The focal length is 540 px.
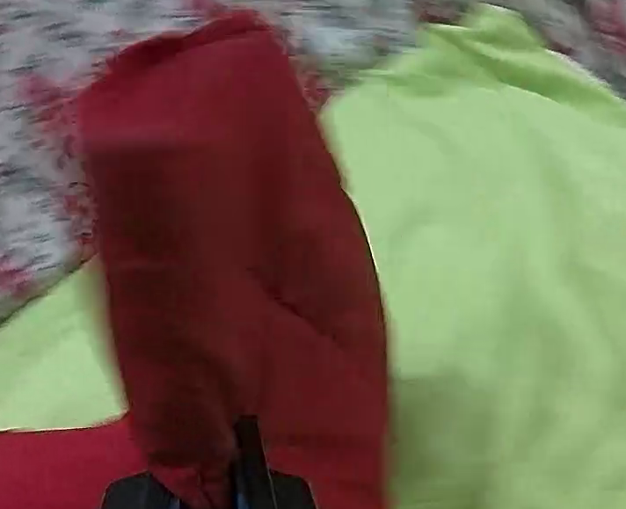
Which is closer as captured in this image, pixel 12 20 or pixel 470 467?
pixel 470 467

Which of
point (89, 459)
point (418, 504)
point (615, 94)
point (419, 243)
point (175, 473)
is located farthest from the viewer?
point (615, 94)

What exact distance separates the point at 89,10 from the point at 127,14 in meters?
0.03

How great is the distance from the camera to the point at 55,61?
0.36 meters

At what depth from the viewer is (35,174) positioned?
1.204 ft

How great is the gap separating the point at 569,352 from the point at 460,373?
5.1 centimetres

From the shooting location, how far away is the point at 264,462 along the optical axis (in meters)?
0.10

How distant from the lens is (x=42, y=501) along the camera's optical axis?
0.675 ft

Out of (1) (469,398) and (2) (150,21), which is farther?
(2) (150,21)

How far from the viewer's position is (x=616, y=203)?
26.3cm

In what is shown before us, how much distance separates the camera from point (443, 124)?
0.37 m

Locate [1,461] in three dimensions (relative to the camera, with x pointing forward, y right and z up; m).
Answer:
(0.225, -0.152, -0.104)

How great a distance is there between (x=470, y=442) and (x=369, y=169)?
206mm

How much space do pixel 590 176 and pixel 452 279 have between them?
10.8 centimetres

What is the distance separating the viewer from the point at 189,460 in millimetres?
91

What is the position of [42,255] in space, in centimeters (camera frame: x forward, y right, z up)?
(37.4, -20.2, 0.1)

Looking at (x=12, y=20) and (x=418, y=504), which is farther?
(x=12, y=20)

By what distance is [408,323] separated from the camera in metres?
0.27

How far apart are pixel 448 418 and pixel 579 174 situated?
168 millimetres

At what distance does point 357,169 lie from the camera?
14.44 inches

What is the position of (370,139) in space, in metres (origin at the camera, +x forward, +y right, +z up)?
(0.383, 0.043, 0.082)

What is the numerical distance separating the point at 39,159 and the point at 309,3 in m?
0.25

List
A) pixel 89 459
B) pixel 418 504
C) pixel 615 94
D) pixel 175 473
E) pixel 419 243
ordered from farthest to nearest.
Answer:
1. pixel 615 94
2. pixel 419 243
3. pixel 89 459
4. pixel 418 504
5. pixel 175 473
